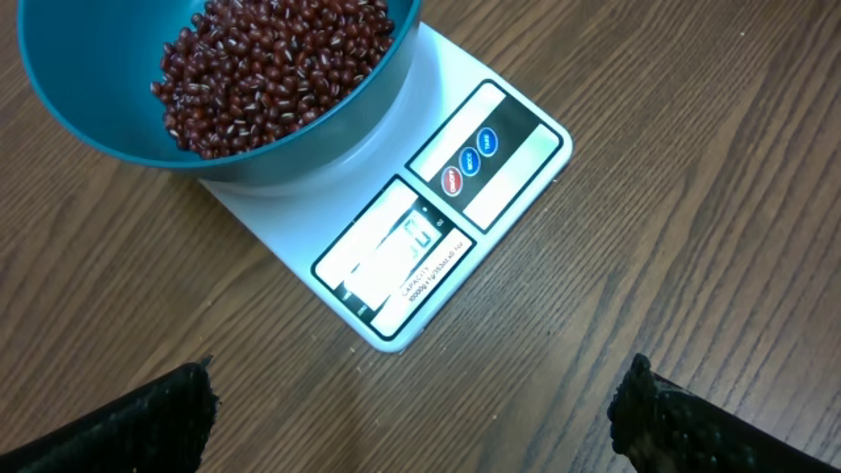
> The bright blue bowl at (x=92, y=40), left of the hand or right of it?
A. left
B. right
A
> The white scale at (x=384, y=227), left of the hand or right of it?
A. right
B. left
B
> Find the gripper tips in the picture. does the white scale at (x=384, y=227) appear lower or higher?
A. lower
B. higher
B
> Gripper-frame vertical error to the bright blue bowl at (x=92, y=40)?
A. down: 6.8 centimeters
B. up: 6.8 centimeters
B
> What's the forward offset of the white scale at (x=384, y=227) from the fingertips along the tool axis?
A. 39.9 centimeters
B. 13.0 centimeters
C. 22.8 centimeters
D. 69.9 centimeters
B
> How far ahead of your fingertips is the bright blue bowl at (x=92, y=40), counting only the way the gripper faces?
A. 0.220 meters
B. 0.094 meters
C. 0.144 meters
C
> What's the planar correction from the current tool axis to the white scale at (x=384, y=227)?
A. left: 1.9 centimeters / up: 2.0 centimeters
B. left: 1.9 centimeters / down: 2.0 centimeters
B
